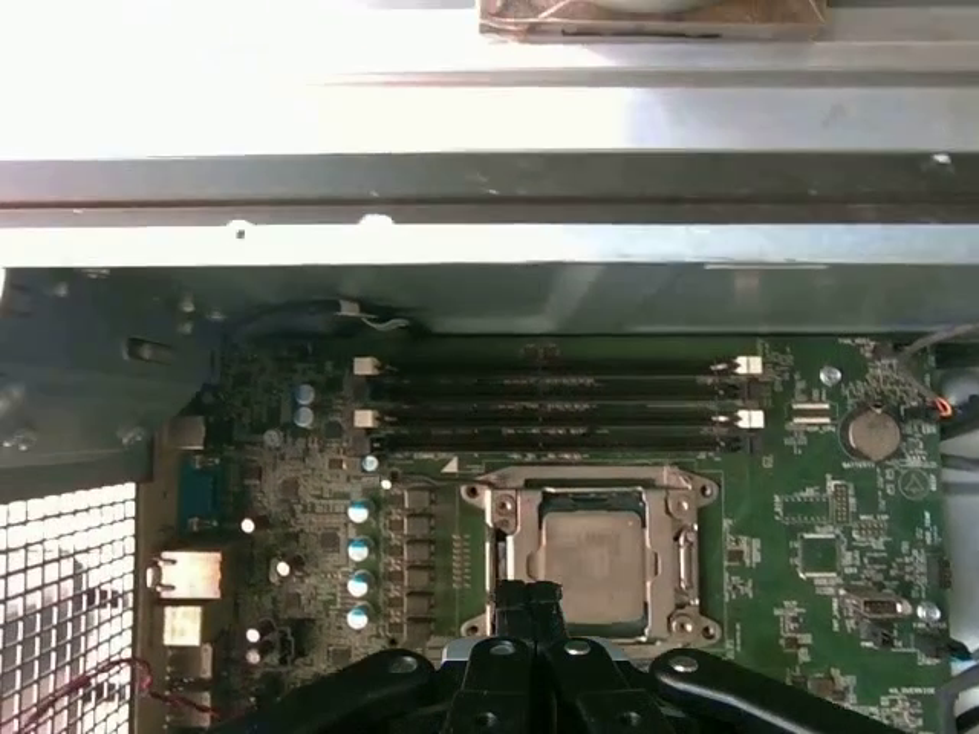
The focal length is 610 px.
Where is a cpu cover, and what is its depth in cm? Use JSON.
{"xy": [673, 557], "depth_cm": 23.6}
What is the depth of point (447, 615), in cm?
24.1
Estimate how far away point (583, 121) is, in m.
0.281
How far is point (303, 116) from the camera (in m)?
0.283
